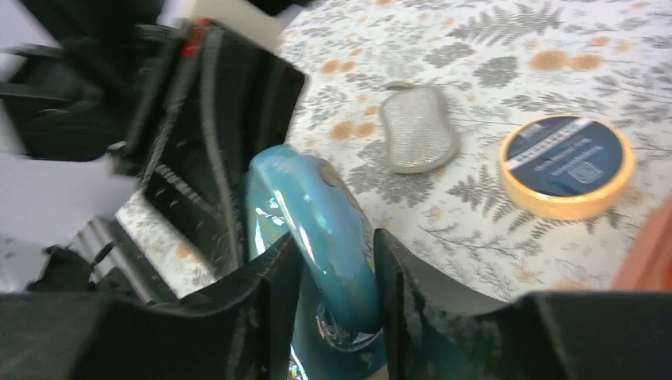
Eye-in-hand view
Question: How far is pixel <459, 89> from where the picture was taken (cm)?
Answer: Roughly 47.2 cm from the viewpoint.

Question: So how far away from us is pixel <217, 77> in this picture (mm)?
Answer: I'd estimate 163 mm.

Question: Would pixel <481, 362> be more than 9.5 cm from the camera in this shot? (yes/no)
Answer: No

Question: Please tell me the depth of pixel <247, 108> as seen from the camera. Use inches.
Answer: Pixel <247, 108> sits about 6.9 in away.

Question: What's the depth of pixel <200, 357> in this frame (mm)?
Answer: Pixel <200, 357> sits about 51 mm away.

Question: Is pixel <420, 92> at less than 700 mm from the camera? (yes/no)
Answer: Yes

